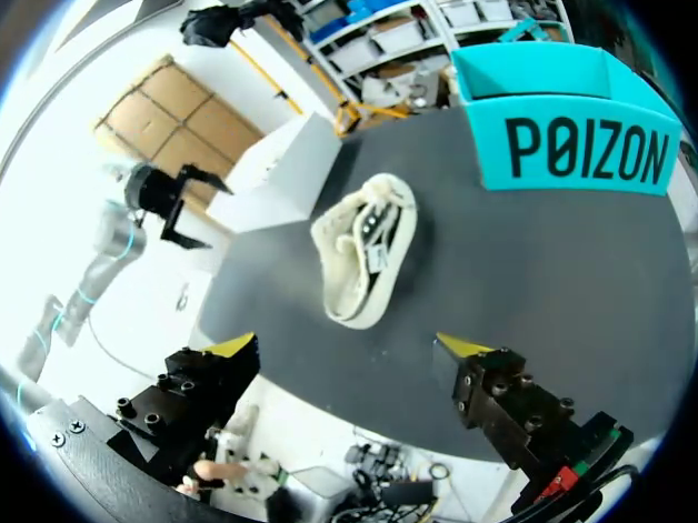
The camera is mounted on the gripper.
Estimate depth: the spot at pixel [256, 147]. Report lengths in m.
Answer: 0.731m or so.
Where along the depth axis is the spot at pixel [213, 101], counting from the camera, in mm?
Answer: I'd say 1207mm.
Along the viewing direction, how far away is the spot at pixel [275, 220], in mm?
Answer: It's roughly 594mm from the lens.
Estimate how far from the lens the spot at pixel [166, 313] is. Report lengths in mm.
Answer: The spot at pixel [166, 313] sits about 1162mm away.
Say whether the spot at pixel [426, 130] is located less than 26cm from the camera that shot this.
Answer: No
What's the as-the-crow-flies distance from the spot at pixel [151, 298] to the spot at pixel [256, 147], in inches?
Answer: approx 46.2in
